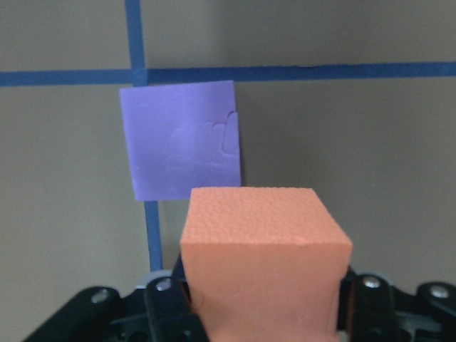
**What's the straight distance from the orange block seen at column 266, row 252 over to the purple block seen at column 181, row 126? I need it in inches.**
3.5

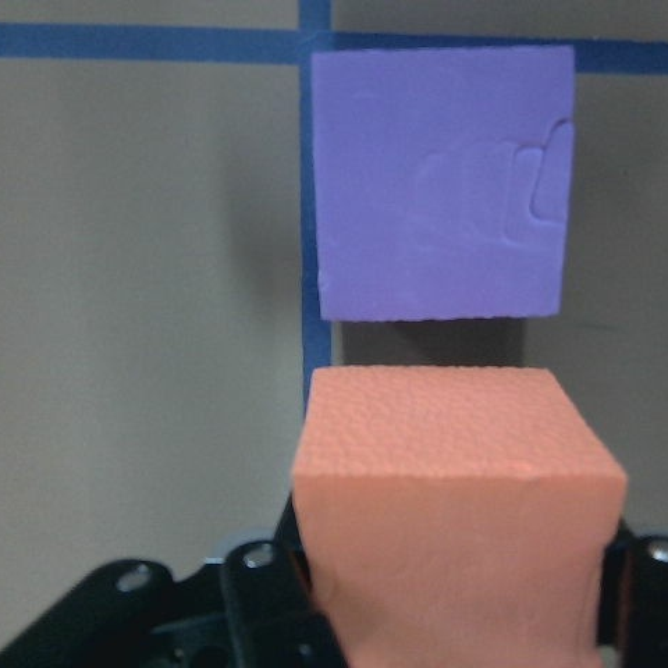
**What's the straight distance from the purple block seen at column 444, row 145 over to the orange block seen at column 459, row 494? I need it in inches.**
3.1

